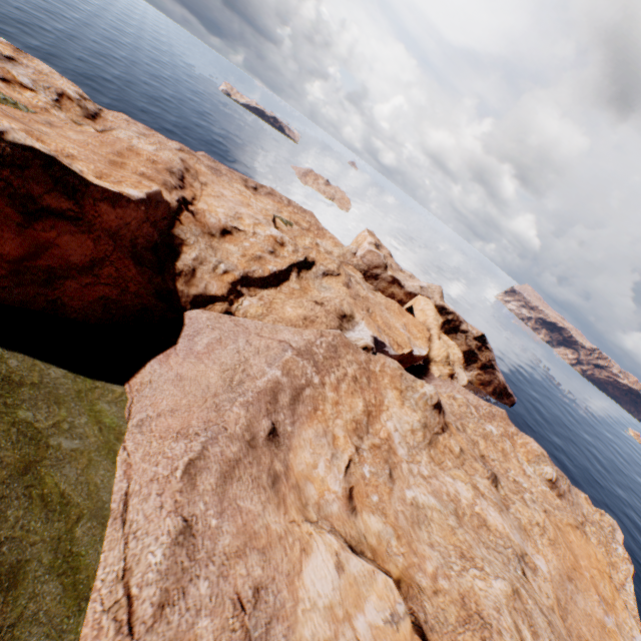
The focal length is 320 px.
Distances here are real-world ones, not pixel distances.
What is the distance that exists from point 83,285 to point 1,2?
360 feet

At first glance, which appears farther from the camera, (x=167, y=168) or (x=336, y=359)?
(x=167, y=168)

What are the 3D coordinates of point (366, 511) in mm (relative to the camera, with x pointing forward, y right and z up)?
(19297, 2744, -11488)

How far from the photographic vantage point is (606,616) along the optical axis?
24266mm

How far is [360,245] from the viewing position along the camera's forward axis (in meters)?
72.8

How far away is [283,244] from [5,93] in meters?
26.6

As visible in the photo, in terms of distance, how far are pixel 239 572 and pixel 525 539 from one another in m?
24.6

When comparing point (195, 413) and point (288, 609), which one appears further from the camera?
point (195, 413)

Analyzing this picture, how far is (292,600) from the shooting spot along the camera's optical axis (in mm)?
12859

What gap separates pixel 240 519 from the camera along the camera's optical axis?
14023 mm

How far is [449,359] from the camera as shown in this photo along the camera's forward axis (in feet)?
180

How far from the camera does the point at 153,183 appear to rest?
25.7m

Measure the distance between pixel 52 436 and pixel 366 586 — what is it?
15.2 meters

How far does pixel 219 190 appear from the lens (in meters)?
42.2

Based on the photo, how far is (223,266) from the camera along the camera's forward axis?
30.7 metres

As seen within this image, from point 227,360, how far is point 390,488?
14.5m

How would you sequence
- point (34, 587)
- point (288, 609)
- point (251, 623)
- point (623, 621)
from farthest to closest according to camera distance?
1. point (623, 621)
2. point (288, 609)
3. point (251, 623)
4. point (34, 587)

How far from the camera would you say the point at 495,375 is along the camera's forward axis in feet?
243

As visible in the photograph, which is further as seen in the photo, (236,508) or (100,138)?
(100,138)

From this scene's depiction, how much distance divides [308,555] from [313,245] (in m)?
37.9

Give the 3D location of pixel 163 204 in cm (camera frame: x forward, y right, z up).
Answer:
(2584, -1264, 933)

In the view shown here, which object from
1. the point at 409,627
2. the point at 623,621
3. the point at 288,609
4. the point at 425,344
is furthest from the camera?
the point at 425,344

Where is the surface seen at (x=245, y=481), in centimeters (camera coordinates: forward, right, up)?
(1555, -362, -780)
